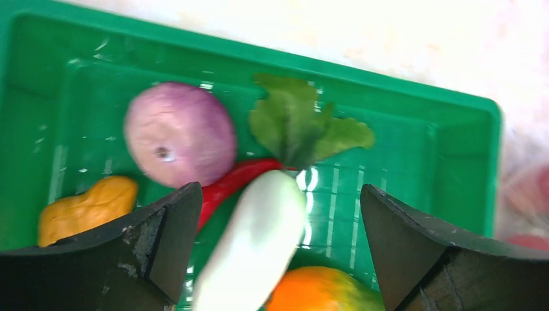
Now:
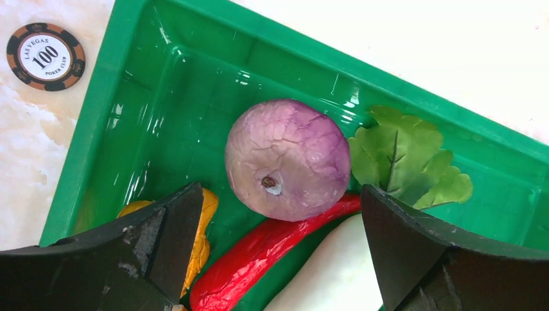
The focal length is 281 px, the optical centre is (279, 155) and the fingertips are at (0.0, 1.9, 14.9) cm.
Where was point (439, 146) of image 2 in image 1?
[316, 97]
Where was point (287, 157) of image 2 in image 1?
[170, 126]
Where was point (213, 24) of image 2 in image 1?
[82, 29]
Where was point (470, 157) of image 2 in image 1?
[360, 106]
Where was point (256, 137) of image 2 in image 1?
[141, 115]
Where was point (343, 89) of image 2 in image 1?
[222, 66]
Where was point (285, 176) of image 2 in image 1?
[173, 143]
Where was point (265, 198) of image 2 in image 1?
[163, 167]
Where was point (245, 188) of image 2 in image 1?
[146, 164]
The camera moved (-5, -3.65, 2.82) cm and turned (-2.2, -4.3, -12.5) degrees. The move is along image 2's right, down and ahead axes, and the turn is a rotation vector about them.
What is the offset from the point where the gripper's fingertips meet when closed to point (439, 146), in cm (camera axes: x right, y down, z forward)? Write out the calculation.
Same point in image 1: (316, 97)
Lens distortion: small
Without the rotation = (316, 97) rotated by (2.2, 4.3, 12.5) degrees = (351, 97)
Shift in x = 351 - 439 = -88 px
Pixels from centre = 351 - 279 = 72 px
Depth = (focal length × move right - pixels from centre × move ahead) / shift = (281 × (-5) - 72 × 2.82) / (-88) = (-1405 - 203.04) / (-88) = -1608.04 / (-88) = 18.3 cm
Right of the camera = (x - centre x) × depth / focal length = (439 - 279) × 18.3 / 281 = 10.4 cm
Down from the camera = (y - centre y) × depth / focal length = (146 - 155) × 18.3 / 281 = -0.6 cm
From the fingertips = (right, down, depth) - fingertips = (10.4, -0.6, 18.3) - (0.0, 1.9, 14.9) = (10.4, -2.5, 3.4) cm
If I closed now, would that point be between the fingertips? no
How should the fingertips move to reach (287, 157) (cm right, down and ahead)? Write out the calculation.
Same point in image 1: (170, 126)
Lens distortion: small
Without the rotation = (170, 126) rotated by (2.2, 4.3, 12.5) degrees = (203, 96)
Shift in x = 203 - 287 = -84 px
Pixels from centre = 203 - 279 = -76 px
Depth = (focal length × move right - pixels from centre × move ahead) / shift = (281 × (-5) - (-76) × 2.82) / (-84) = (-1405 - (-214.32)) / (-84) = -1190.68 / (-84) = 14.2 cm
Right of the camera = (x - centre x) × depth / focal length = (287 - 279) × 14.2 / 281 = 0.4 cm
Down from the camera = (y - centre y) × depth / focal length = (157 - 155) × 14.2 / 281 = 0.1 cm
From the fingertips = (right, down, depth) - fingertips = (0.4, 0.1, 14.2) - (0.0, 1.9, 14.9) = (0.4, -1.8, -0.7) cm
If I closed now, would that point be between the fingertips? maybe
